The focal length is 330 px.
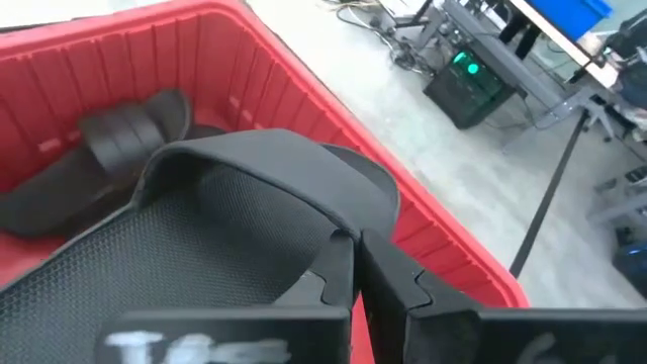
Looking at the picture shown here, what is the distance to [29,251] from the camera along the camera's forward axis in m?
0.375

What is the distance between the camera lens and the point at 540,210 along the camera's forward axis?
256.4cm

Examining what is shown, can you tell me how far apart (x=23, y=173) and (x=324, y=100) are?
379mm

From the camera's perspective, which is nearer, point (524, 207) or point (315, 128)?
point (315, 128)

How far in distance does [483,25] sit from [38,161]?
115.38 inches

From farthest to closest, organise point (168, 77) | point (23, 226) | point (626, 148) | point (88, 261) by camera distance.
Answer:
point (626, 148) > point (168, 77) > point (23, 226) > point (88, 261)

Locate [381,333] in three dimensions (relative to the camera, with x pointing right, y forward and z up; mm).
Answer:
(14, 76, -35)

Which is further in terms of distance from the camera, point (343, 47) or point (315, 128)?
point (343, 47)

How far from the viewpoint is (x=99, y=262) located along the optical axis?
12.3cm

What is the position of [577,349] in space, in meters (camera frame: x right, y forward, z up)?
(0.028, 0.036, -0.018)

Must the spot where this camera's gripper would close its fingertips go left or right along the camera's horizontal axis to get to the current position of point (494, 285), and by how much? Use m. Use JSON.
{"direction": "right", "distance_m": 0.195}

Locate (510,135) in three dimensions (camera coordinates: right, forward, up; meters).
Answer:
(1.748, 3.026, 0.442)

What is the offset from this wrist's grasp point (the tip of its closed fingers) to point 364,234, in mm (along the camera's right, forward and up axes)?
(2, -11, 3)

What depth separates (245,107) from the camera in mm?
533

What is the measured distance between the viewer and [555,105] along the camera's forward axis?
2.273 metres

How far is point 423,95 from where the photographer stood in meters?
2.748

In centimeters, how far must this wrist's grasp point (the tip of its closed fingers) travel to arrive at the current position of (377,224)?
1.2

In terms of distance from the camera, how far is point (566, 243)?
2.486 meters

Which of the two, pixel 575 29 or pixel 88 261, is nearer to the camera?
pixel 88 261

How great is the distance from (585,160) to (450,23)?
2085 millimetres

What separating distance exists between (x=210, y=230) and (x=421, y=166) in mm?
2240

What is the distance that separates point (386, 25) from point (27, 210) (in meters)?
3.193

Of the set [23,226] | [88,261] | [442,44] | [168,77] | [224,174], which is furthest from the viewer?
[442,44]

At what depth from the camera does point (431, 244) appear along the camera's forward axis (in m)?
0.425

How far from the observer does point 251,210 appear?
0.152m

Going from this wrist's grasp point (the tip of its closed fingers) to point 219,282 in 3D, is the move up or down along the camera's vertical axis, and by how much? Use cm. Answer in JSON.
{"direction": "down", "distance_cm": 2.3}

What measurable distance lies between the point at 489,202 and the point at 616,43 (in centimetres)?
170.6
